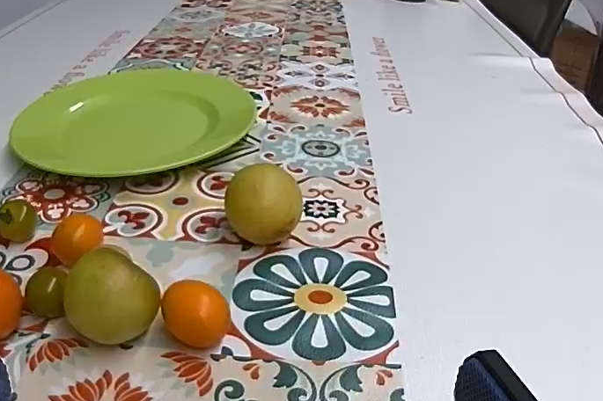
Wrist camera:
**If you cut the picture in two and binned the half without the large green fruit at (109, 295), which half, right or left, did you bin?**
Right.

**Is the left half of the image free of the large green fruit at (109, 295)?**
No.

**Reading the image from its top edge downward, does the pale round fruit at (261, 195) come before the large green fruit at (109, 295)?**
Yes.

